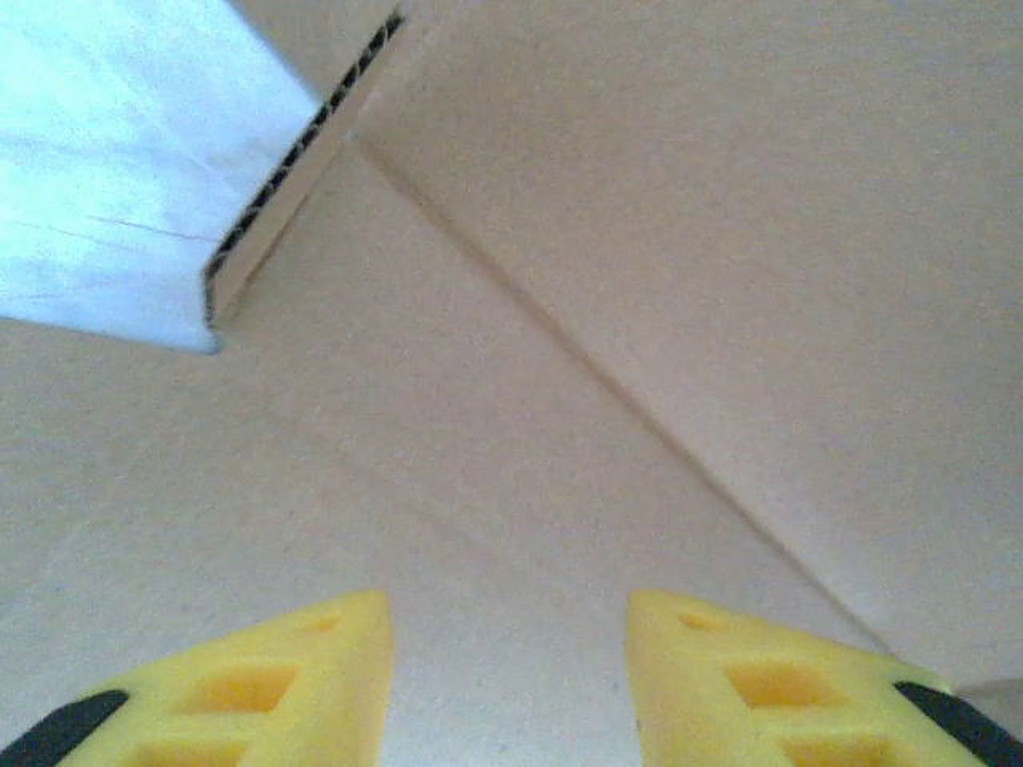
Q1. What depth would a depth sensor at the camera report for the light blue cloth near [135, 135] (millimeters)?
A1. 107

